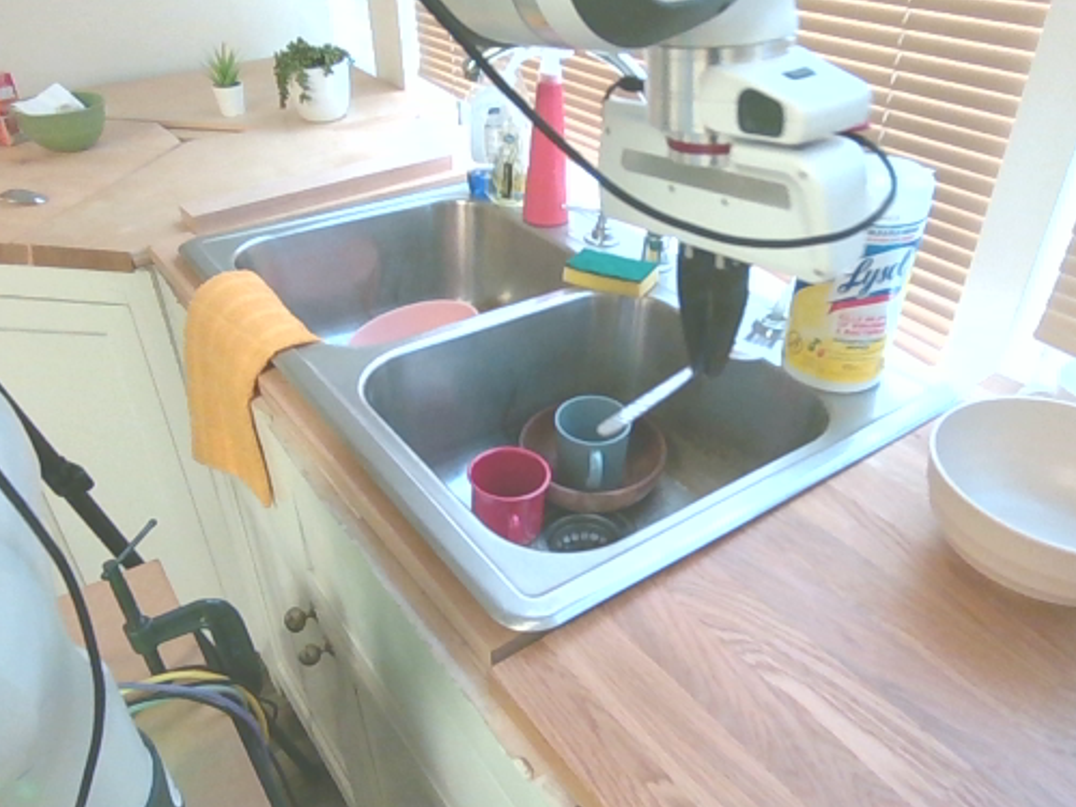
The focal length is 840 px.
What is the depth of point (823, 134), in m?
0.46
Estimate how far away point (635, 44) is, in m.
0.41
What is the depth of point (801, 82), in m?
0.45
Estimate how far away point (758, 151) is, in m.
0.47
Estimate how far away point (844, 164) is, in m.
0.46
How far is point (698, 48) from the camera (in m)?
0.46
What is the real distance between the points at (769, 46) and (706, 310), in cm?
17.3
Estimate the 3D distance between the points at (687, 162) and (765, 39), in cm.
9.0
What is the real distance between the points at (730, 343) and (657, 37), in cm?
23.9
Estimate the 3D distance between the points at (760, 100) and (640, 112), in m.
0.12
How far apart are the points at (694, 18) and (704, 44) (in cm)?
4.5
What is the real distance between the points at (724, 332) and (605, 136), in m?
0.16
